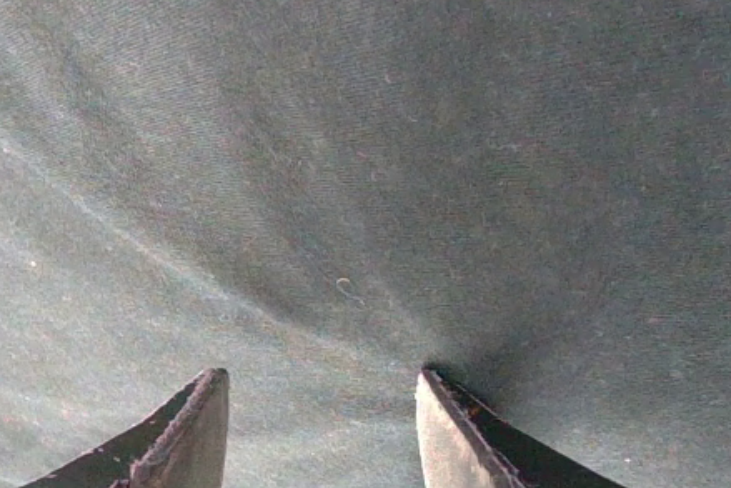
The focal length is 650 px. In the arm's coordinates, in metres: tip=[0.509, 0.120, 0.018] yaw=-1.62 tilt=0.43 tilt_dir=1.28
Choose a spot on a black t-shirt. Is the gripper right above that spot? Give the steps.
Black t-shirt: at (340, 139)
Where the gripper would land: (336, 354)
Offset right in the picture ≈ 0.001 m
Offset up in the picture ≈ 0.058 m
Picture right, in the arm's axes = (cos(yaw), sin(yaw)) = (cos(-1.62), sin(-1.62)) = (-0.049, -0.999)
Picture up, in the arm's axes = (-sin(yaw), cos(yaw)) = (0.999, -0.049)
Move = offset right * picture right + offset up * picture up = 0.001 * (-0.049, -0.999) + 0.058 * (0.999, -0.049) = (0.058, -0.004) m
New position = tip + move = (0.509, 0.120) + (0.058, -0.004) = (0.567, 0.116) m
Distance to move = sqrt(0.058^2 + (-0.004)^2) = 0.058 m
Lined up (within 0.02 m)? 0.058 >= 0.02, so no
